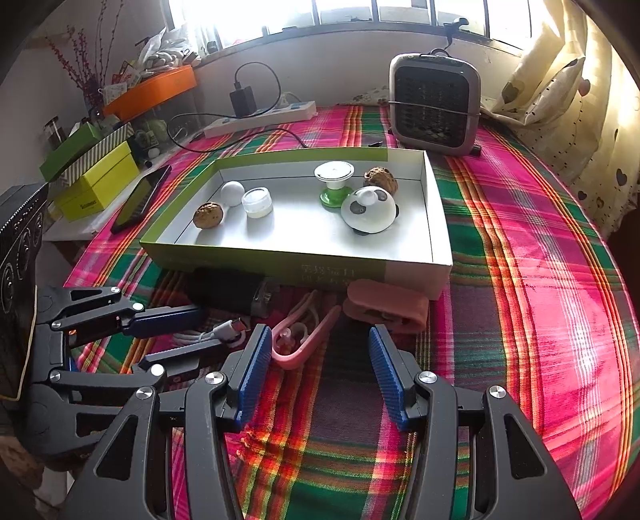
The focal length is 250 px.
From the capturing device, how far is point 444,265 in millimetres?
118

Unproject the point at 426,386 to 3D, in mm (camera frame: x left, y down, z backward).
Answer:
(-36, 40, -70)

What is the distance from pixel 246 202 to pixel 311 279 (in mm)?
110

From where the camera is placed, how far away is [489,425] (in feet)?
0.16

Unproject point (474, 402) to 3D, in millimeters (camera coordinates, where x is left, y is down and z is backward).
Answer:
(-53, 46, -62)

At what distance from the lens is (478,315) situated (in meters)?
0.13

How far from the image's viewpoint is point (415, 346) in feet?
0.42

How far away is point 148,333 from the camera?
0.13m

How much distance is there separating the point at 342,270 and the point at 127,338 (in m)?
0.19

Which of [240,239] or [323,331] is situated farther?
[240,239]

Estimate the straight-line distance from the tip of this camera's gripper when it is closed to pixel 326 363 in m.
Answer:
0.02

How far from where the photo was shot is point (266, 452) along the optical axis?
3.99 inches

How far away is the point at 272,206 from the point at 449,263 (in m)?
0.17

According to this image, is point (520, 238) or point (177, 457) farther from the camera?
point (520, 238)

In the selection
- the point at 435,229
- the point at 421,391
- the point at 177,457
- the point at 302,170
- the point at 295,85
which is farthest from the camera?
the point at 295,85

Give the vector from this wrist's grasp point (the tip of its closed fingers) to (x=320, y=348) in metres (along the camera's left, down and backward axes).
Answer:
(0.000, 0.010, -0.009)

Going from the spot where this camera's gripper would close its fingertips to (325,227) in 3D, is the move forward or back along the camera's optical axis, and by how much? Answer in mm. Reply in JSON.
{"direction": "forward", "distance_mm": 71}

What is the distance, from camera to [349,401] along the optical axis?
0.12 metres

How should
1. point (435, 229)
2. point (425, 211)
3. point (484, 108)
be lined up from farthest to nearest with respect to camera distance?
point (484, 108) → point (425, 211) → point (435, 229)

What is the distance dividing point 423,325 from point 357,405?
0.06 metres

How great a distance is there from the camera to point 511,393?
95 millimetres

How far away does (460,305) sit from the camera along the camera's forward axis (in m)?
0.14

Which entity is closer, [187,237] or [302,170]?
[187,237]

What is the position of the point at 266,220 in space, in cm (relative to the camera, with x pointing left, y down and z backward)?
(4.7, -4.3, -21.8)

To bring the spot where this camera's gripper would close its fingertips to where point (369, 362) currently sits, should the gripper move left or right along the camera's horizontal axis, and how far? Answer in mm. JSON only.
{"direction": "right", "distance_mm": 27}

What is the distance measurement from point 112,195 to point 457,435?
622 mm

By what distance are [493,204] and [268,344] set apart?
239mm
